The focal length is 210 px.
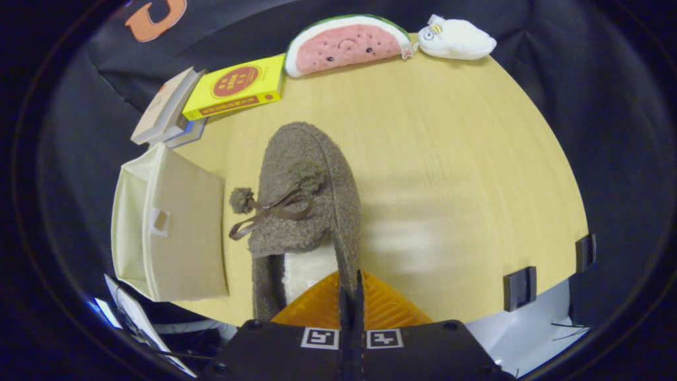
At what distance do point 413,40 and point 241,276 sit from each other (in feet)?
2.505

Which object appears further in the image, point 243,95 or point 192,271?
point 243,95

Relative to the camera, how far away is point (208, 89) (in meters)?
0.429

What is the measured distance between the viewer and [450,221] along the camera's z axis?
0.874 ft

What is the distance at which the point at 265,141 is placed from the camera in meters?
0.392

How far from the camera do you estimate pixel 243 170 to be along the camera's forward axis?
1.235 feet

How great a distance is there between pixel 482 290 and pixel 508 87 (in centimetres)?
51.0

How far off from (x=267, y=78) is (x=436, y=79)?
1.271ft

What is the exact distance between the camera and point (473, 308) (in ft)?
0.689

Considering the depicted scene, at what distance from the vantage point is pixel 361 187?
31.2 cm

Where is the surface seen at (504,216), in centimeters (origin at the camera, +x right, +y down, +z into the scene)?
(24.7, 5.0, 24.8)

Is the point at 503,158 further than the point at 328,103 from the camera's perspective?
No

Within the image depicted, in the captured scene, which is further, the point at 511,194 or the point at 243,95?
the point at 243,95

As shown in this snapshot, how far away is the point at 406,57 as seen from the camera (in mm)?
396

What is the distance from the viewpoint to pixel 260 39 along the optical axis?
0.523m

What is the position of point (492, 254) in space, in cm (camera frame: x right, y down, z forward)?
(21.5, 11.0, 23.3)

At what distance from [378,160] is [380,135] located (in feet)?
0.180

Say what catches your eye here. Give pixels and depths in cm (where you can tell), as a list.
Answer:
- white plush [457, 40]: 29.8 cm
- pale wooden table [460, 155]: 29.8 cm
- watermelon plush [348, 46]: 36.0 cm
- cream fabric storage box [172, 228]
- slipper-style shoe [304, 202]
- yellow box [236, 87]: 41.7 cm
